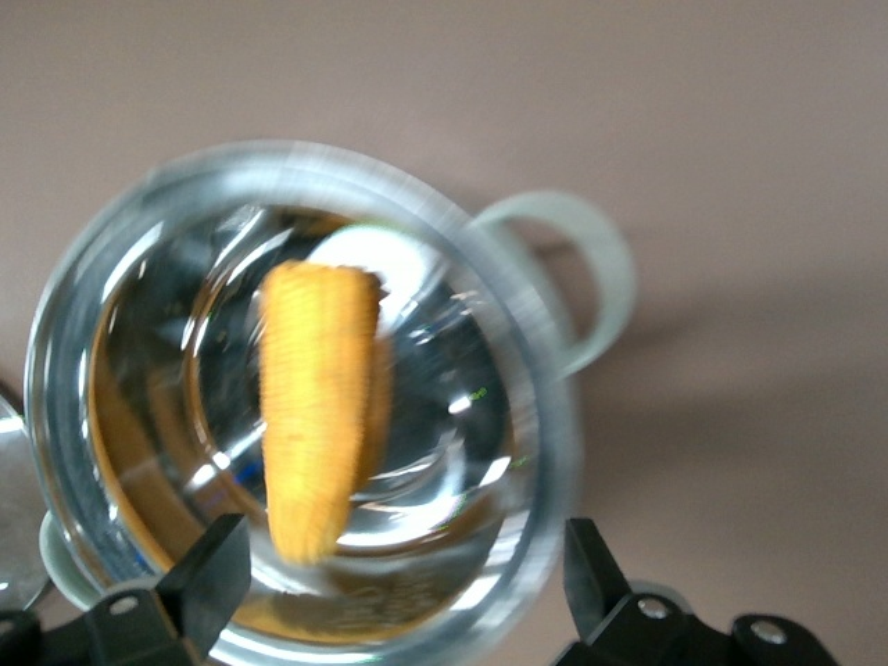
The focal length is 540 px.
For the corn located at (x=319, y=404), what's the left/right correction for the gripper in inches?
=> left by 1.8
How far from the tips of my gripper is the pot located at (x=534, y=418) in inches? Leave out the unit.
=> 2.9
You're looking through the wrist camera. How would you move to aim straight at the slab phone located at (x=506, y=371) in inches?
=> slab phone not found
